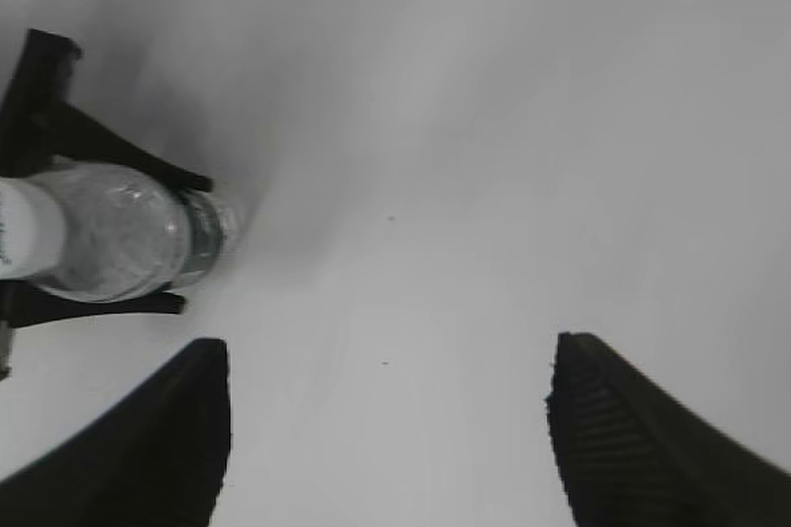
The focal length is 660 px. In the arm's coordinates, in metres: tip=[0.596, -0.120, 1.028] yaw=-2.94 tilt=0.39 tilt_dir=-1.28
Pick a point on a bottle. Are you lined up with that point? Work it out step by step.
Bottle: at (130, 233)
Where the gripper would land: (403, 277)
Error right in the picture ≈ -0.106 m
Error up in the picture ≈ 0.026 m
Picture right, in the arm's axes = (cos(yaw), sin(yaw)) = (cos(-2.94), sin(-2.94)) = (-0.980, -0.200)
Picture up, in the arm's axes = (-sin(yaw), cos(yaw)) = (0.200, -0.980)
Move = error right × picture right + error up × picture up = -0.106 × (-0.980, -0.200) + 0.026 × (0.200, -0.980) = (0.109, -0.004) m
Goal = tip + move = (0.596, -0.120) + (0.109, -0.004) = (0.705, -0.124) m
Length of the move = √(0.109² + (-0.004)²) = 0.109 m
Lined up (within 0.02 m)? 0.109 ≥ 0.02, so no
